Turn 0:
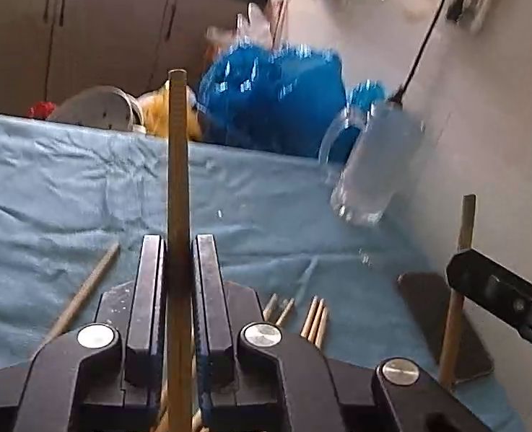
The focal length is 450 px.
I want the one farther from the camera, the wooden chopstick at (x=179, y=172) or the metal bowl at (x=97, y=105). That would be the metal bowl.
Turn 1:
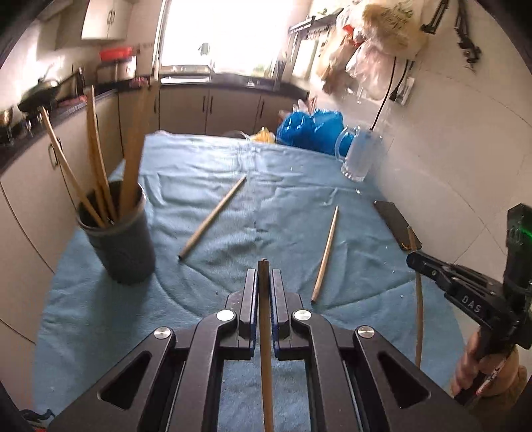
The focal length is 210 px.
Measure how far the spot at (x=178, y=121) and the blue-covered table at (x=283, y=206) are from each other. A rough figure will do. Straight line: 134 cm.
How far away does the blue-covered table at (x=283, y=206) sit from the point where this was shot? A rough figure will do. About 38 cm from the camera.
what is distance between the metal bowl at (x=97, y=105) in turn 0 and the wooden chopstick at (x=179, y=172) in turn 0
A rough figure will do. Close to 83 cm.
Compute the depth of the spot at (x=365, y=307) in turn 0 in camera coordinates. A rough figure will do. It's 48 cm away.
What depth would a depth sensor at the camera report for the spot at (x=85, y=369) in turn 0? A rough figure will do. 7 cm from the camera.
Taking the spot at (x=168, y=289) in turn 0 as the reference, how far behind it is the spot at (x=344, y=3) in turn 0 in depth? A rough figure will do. My estimate is 86 cm.
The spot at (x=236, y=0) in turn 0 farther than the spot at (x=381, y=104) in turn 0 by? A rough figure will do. by 80 cm
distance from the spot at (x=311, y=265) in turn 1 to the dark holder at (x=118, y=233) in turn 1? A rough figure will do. Estimated: 25 cm.
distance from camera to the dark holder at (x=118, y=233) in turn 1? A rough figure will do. About 15 cm from the camera.
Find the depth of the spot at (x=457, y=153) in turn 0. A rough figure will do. Maybe 68 cm.
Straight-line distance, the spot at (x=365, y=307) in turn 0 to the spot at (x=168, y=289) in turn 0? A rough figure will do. Close to 40 cm.
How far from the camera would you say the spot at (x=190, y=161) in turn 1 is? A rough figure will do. Looks like 43 cm.
